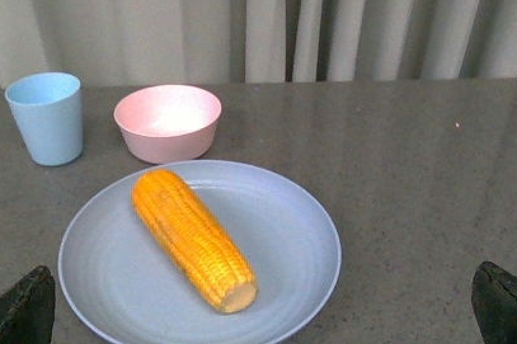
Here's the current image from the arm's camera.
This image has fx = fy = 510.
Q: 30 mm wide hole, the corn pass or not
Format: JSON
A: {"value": false}
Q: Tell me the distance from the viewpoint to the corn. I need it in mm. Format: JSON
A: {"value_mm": 383}
